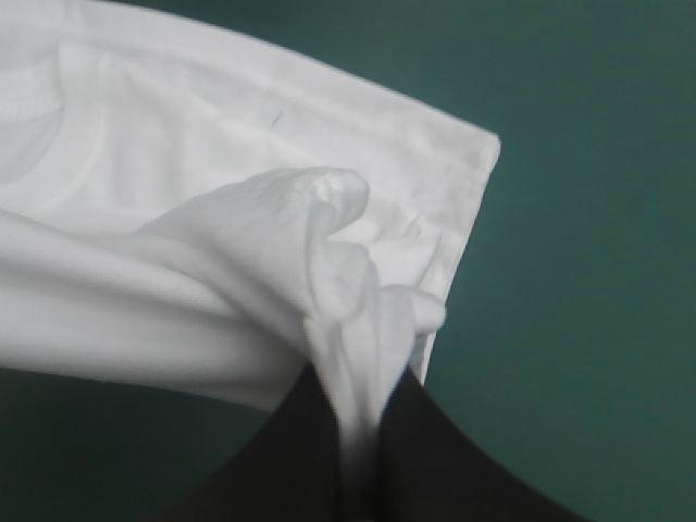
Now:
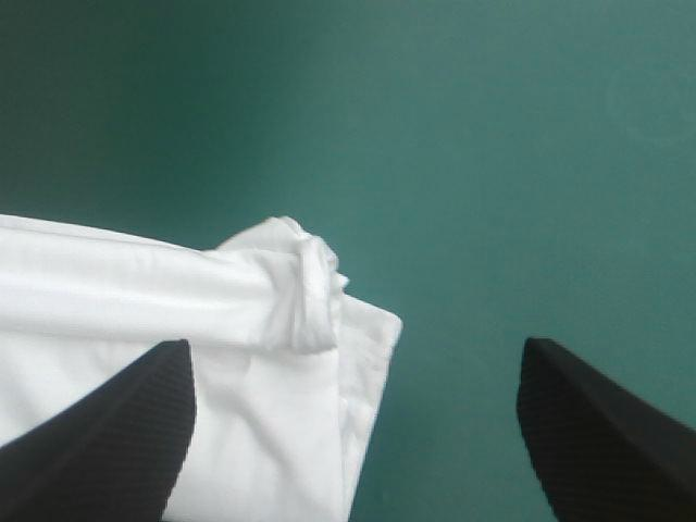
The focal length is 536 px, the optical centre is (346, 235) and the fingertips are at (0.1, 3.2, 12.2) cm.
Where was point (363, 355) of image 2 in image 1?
[457, 181]
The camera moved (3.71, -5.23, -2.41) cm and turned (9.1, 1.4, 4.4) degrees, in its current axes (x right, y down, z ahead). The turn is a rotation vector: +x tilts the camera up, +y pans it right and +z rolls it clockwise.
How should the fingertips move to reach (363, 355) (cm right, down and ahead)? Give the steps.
In image 1: (457, 181)
Lens distortion: small
With the camera's turn undone = (457, 181) rotated by (-9.1, -1.4, -4.4) degrees = (442, 259)
Parallax in y = 259 − 355 = -96 px
Pixels from centre = 259 − 235 = 24 px
Depth = (focal length × move down − pixels from centre × move ahead) / parallax = (536 × (-5.23) − 24 × (-2.41)) / (-96) = (-2803.28 − (-57.84)) / (-96) = -2745.44 / (-96) = 28.6 cm
Right of the camera = (x − centre x) × depth / focal length = (363 − 346) × 28.6 / 536 = 0.9 cm
Down from the camera = (y − centre y) × depth / focal length = (355 − 235) × 28.6 / 536 = 6.4 cm
From the fingertips = (right, down, depth) − fingertips = (0.9, 6.4, 28.6) − (0.1, 3.2, 12.2) = (0.8, 3.2, 16.4) cm
Would the fingertips close on that exact spot? no
